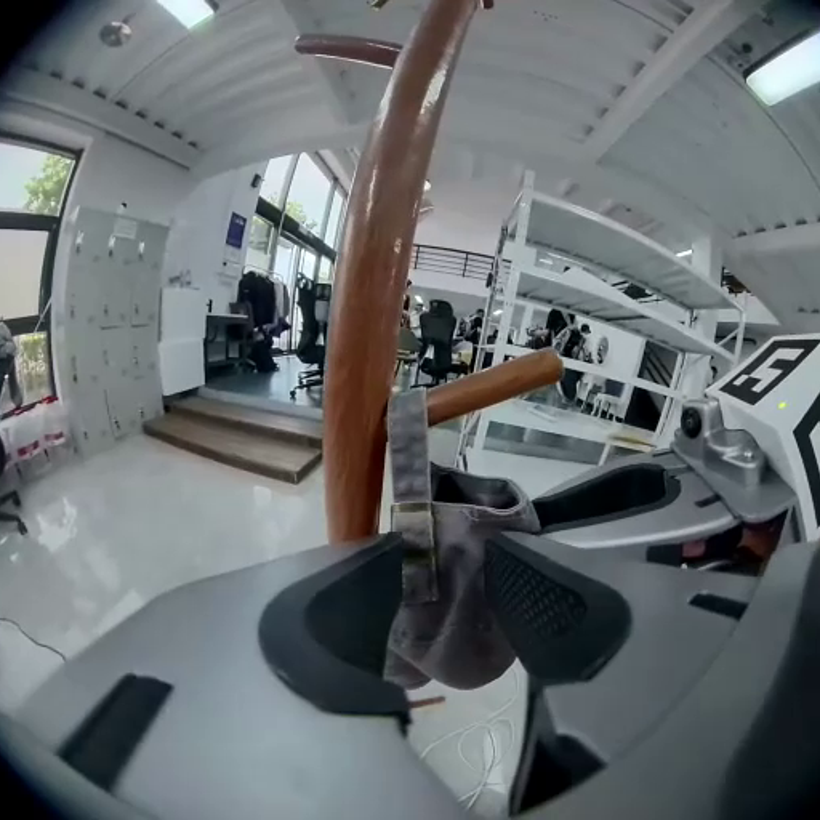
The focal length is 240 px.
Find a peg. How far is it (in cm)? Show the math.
Location: (494, 385)
Opposite edges: (428, 408), (562, 361)
Size in the image = sqrt((562 - 428)**2 + (408 - 361)**2) = 142 px
Physical size ~ 7.0 cm
Depth = focal length * physical size / size in the image = 240 * 7.0 / 142 = 11.8 cm
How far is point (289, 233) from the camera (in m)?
3.330
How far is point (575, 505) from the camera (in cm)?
15.2
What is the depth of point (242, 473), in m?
1.310
